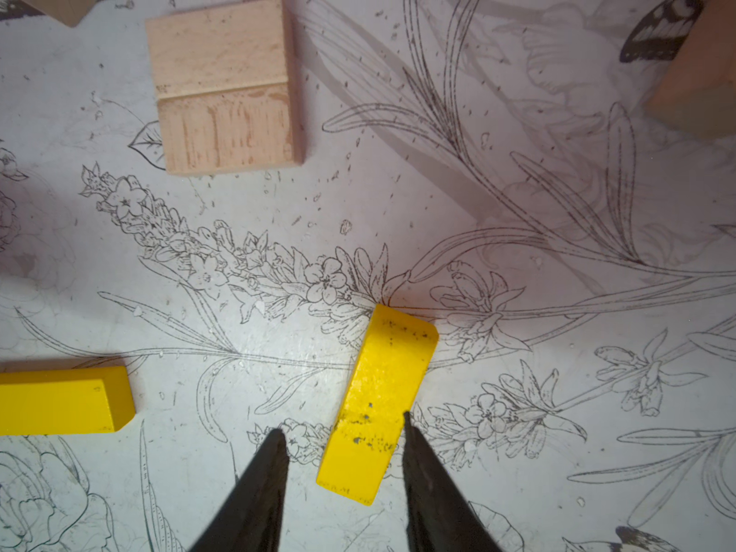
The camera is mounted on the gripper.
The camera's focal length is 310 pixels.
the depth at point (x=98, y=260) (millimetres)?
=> 155 mm.
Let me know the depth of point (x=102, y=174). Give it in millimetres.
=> 146 mm.
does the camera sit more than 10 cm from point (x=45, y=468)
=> Yes.
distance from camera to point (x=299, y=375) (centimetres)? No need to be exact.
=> 16 cm.
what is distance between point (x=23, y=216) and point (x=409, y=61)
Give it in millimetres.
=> 212 mm.
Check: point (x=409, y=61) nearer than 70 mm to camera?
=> No.
